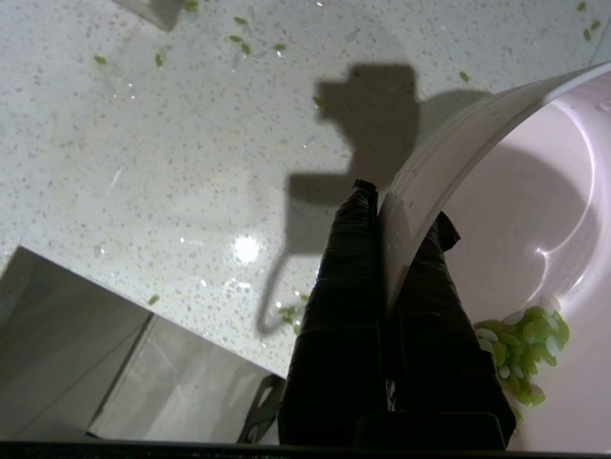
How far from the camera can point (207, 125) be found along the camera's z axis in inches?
11.23

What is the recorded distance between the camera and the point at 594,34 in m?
0.295

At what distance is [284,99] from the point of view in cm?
28.7

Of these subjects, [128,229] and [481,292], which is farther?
[128,229]

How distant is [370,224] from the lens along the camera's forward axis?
0.116 metres

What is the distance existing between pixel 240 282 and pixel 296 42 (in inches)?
6.66

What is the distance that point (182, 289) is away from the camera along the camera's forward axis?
0.295 meters

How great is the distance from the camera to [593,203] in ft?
0.474

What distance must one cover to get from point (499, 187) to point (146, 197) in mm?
226

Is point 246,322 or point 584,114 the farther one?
point 246,322

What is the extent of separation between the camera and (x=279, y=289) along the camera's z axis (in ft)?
0.982

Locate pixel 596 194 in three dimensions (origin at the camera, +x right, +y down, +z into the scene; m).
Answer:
(0.106, -0.013, 0.143)

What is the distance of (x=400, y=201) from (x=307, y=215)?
0.605ft

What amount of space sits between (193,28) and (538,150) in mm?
232

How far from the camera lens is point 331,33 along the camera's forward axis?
0.937ft

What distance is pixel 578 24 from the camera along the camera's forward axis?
29.5 cm

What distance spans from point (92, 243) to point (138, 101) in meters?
0.099

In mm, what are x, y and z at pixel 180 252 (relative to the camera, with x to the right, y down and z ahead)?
(-85, 16, 292)

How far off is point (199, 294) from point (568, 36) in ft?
1.081

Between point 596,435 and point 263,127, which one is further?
point 263,127

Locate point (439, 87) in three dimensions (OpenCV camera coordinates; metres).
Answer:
(0.097, -0.102, 0.293)
